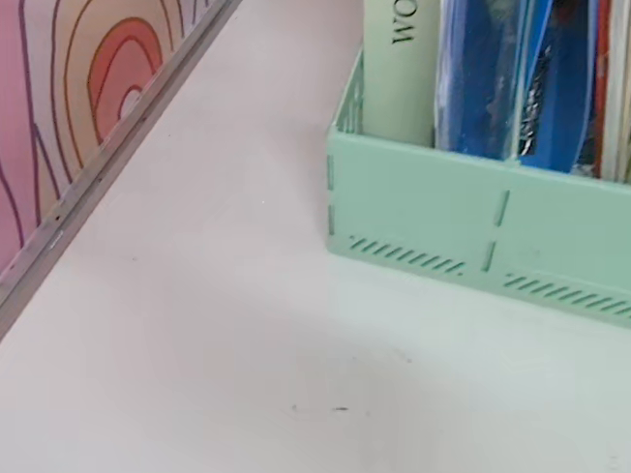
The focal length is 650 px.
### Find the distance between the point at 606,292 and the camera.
Roughly 32.7 centimeters.

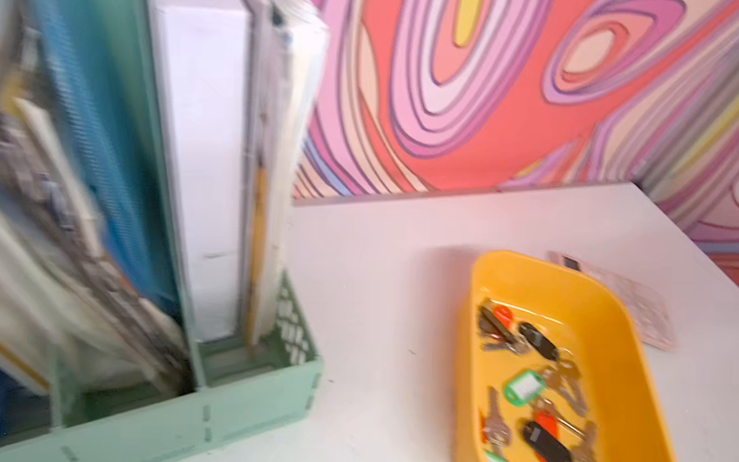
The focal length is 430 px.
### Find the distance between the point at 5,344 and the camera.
Roughly 22.8 centimeters.

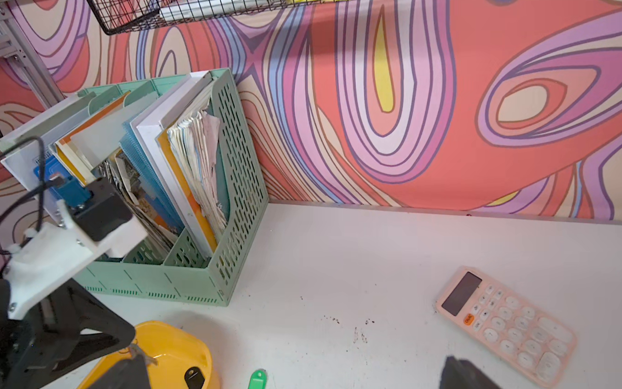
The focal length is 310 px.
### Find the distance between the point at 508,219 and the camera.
Roughly 54.6 centimeters.

